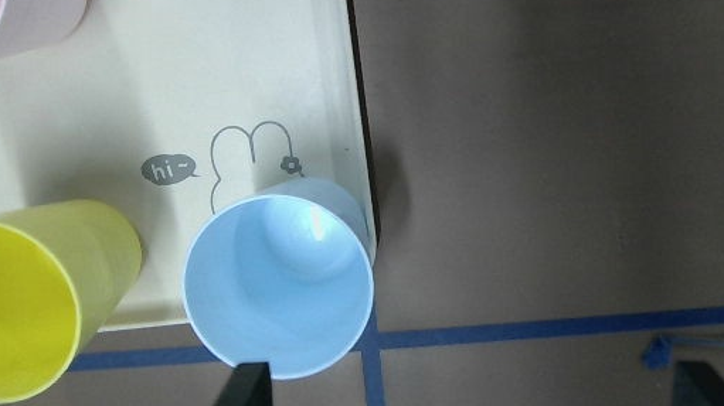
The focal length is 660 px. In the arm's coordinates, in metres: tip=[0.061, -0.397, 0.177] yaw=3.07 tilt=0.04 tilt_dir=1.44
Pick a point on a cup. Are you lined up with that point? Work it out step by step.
Cup: pixel (75, 279)
Where the gripper would land: (452, 197)
Offset right in the image ≈ -0.153 m
Offset up in the image ≈ -0.013 m
Image right, in the arm's axes = (cos(yaw), sin(yaw)) = (cos(3.07), sin(3.07)) = (-0.997, 0.072)
Image up, in the arm's axes = (-sin(yaw), cos(yaw)) = (-0.072, -0.997)
Move = offset right × image right + offset up × image up = -0.153 × (-0.997, 0.072) + (-0.013) × (-0.072, -0.997) = (0.153, 0.002) m
Goal = tip + move = (0.061, -0.397) + (0.153, 0.002) = (0.214, -0.395) m
Length of the move = √(0.153² + 0.002²) = 0.153 m
Lined up (within 0.02 m)? 0.153 ≥ 0.02, so no
